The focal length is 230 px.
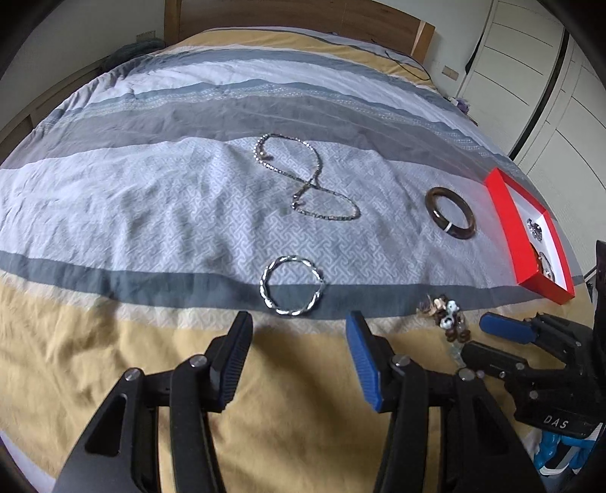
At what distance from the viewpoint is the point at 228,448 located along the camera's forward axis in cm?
8.7

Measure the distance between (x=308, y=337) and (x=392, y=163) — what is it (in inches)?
9.26

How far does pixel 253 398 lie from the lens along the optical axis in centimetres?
10.7

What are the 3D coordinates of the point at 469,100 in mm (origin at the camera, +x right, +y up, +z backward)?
(1388, 1263, -1192)

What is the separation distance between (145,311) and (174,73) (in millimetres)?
661

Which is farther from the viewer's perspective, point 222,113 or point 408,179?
point 222,113

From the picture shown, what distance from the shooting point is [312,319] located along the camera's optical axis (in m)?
0.139

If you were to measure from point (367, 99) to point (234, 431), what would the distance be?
1.872 feet

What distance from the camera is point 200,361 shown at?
0.242ft

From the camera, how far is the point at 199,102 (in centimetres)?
29.7

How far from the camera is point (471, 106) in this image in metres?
1.193

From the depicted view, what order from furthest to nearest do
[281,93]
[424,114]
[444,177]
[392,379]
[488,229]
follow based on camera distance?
[424,114] → [281,93] → [444,177] → [488,229] → [392,379]

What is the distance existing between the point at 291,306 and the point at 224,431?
86 mm

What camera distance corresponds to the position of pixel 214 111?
27.5cm

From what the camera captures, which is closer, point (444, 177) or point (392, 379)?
point (392, 379)

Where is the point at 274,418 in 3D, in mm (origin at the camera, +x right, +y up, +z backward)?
(-14, -87, -103)

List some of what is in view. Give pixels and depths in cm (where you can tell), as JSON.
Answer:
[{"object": "bed", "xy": [151, 212], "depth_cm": 16.0}, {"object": "twisted silver bracelet", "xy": [291, 284]}, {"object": "red tray", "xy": [508, 212]}, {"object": "brown bangle", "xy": [450, 212]}, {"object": "silver chain necklace", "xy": [303, 178]}]

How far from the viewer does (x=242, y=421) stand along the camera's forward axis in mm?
99
